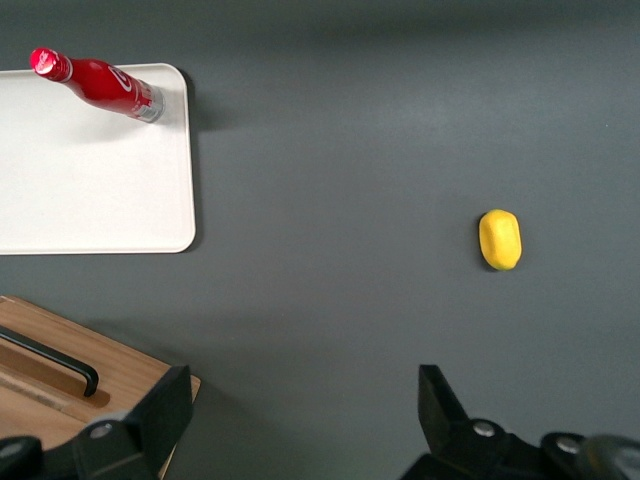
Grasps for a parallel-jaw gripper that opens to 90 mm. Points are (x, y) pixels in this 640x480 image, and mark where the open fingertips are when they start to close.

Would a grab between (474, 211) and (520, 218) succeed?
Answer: Yes

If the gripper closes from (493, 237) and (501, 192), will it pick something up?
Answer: No

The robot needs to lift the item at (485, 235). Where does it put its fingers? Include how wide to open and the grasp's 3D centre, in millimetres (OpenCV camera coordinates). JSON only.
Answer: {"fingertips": [[469, 234], [524, 243]], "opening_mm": 75, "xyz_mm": [233, -2, 520]}

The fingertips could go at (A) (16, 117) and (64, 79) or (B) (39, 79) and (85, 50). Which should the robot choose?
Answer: B

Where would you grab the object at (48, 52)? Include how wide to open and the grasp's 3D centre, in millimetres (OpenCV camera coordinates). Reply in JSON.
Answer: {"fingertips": [[41, 91], [91, 53]], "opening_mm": 68, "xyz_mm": [-266, -173, 393]}

